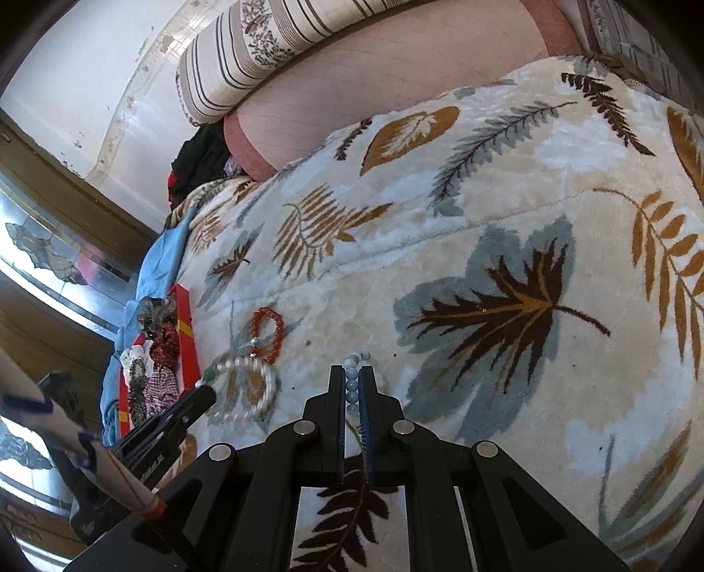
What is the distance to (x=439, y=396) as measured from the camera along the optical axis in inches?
5.96

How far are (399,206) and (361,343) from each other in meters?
0.14

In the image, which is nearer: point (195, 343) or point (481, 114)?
point (481, 114)

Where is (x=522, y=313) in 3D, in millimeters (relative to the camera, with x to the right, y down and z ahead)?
(110, 6, 143)

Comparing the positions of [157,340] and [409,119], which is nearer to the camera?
[409,119]

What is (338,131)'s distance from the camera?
1.444 feet

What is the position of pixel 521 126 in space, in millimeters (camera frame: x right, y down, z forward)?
(183, -186, 194)

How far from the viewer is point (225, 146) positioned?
0.59 meters

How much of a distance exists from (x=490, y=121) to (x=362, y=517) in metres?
0.39

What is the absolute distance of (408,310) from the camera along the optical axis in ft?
0.63

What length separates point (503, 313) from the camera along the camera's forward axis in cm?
15.1

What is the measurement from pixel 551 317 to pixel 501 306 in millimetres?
35

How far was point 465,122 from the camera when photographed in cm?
24.7

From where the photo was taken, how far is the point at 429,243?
20.7cm

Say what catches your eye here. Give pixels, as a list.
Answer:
- pale blue bead bracelet (352, 380)

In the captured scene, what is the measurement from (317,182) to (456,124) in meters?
0.21

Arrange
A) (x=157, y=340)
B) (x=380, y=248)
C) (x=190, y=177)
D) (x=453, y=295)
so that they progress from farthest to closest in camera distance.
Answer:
(x=190, y=177) → (x=157, y=340) → (x=380, y=248) → (x=453, y=295)

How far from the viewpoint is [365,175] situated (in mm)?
295
